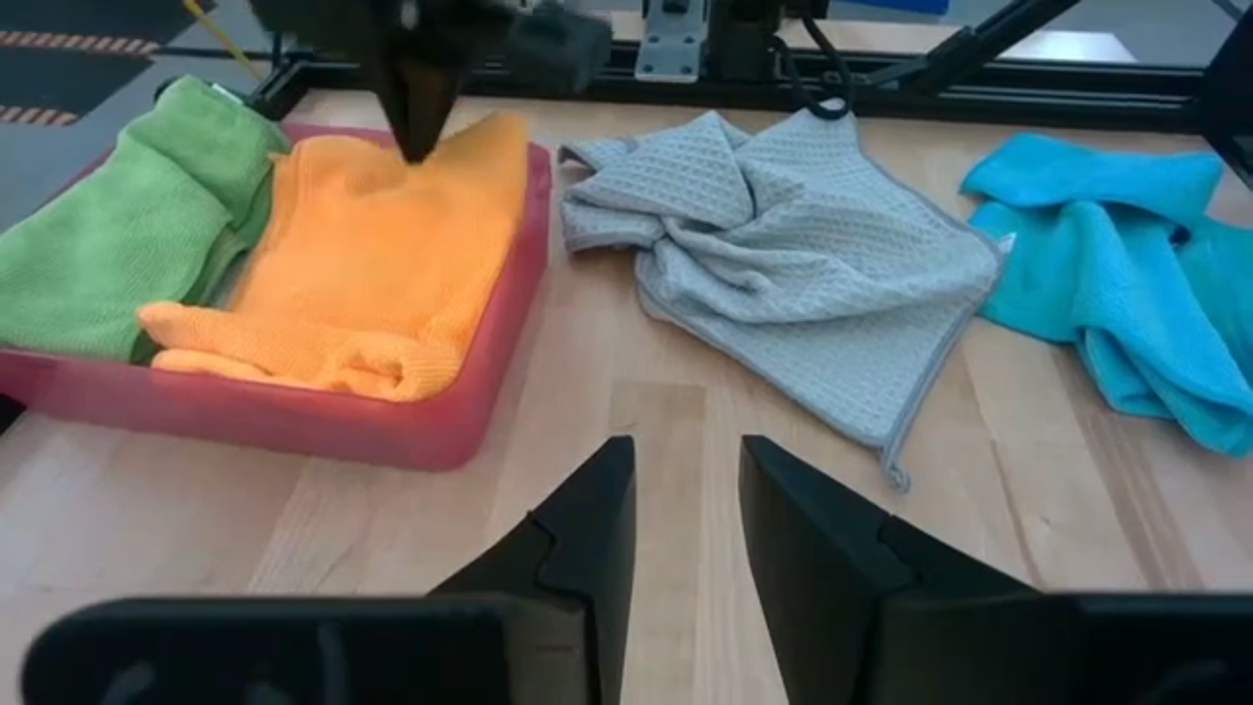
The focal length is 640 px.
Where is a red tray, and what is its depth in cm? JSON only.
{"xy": [419, 433], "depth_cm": 27.0}
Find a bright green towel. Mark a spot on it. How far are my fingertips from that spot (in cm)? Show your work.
Where the fingertips would meet: pixel (690, 468), depth ~ 11.0 cm
Bright green towel: pixel (138, 237), depth ~ 31.2 cm
Forward = object depth - fingertip depth = 31.2 - 11.0 = 20.2 cm
Right of the fingertips ~ -25.6 cm
Down from the fingertips ~ -7.9 cm
Total distance = sqrt(forward**2 + right**2 + down**2) = sqrt(20.2**2 + (-25.6)**2 + (-7.9)**2) = 33.6 cm
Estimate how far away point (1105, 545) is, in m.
0.28
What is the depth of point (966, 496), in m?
0.29
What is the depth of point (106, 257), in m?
0.30
